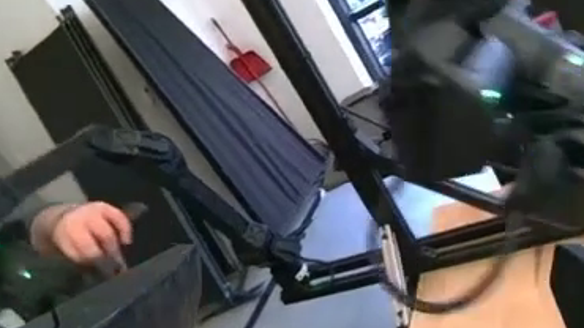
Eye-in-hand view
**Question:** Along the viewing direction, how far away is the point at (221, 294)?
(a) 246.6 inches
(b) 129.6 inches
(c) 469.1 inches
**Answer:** (b) 129.6 inches

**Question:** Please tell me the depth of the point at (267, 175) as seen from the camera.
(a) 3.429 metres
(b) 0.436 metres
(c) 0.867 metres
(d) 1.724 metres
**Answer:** (a) 3.429 metres

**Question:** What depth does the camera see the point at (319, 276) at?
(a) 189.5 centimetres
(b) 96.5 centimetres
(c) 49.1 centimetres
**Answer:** (b) 96.5 centimetres

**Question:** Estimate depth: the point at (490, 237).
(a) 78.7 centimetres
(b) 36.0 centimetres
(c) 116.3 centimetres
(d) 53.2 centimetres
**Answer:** (a) 78.7 centimetres

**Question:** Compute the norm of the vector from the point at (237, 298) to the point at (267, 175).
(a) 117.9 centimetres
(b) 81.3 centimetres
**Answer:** (b) 81.3 centimetres

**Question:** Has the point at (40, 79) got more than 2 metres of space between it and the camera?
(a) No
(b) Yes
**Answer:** (b) Yes

